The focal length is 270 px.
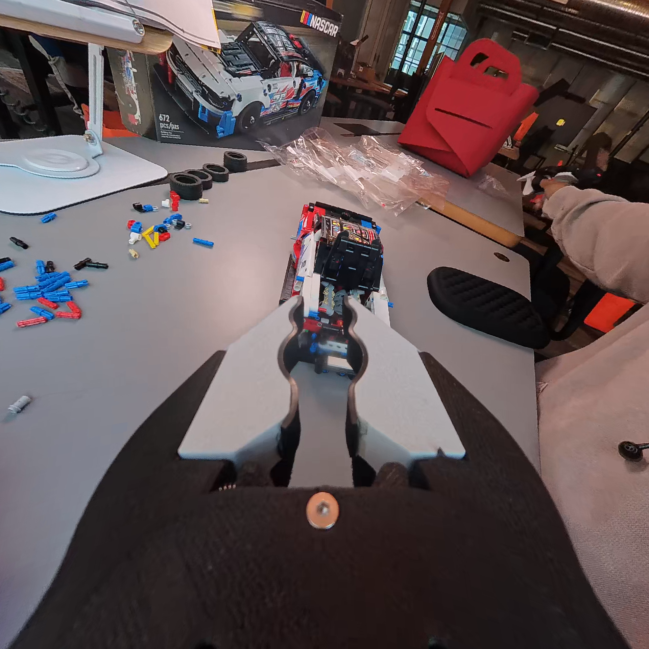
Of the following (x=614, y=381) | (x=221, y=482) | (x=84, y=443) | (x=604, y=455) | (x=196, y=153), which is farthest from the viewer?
(x=196, y=153)

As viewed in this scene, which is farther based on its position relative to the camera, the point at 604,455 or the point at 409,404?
the point at 604,455

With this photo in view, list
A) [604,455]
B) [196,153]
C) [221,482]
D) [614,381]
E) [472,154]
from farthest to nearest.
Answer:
[472,154]
[196,153]
[614,381]
[604,455]
[221,482]

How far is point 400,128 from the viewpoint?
4.499 ft

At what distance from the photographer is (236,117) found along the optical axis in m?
0.565

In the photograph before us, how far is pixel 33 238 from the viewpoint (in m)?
0.270

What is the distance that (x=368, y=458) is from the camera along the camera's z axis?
0.073 metres

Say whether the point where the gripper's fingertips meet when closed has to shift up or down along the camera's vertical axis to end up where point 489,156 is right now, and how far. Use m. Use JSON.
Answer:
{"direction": "up", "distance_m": 0.550}

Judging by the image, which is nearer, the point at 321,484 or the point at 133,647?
the point at 133,647

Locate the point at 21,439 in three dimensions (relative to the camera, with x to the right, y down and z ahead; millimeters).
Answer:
(-180, 69, 162)

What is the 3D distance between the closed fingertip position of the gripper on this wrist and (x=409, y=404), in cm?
8.8

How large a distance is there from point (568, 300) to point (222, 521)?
158.5cm

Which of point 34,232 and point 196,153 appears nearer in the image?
point 34,232

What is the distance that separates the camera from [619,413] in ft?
0.715

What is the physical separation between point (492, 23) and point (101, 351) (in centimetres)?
791.8

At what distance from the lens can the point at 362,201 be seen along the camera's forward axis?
564 millimetres

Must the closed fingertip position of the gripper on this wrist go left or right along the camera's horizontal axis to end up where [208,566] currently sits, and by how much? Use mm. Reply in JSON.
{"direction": "left", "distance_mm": 19}

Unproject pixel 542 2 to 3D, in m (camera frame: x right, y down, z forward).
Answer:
(3.635, -5.366, 4.543)

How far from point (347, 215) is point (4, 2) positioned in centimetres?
35.6

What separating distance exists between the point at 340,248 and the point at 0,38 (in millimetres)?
2099

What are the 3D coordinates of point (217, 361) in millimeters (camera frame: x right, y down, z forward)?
(-35, 12, 90)

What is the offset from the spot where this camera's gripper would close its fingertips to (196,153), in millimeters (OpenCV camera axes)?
(-249, -317, 376)

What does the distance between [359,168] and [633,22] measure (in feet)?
23.686

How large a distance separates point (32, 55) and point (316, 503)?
2232 millimetres

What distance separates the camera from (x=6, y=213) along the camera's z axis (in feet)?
0.920

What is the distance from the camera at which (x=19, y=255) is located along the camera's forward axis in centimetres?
25.1

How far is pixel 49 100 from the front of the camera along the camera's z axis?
4.510ft
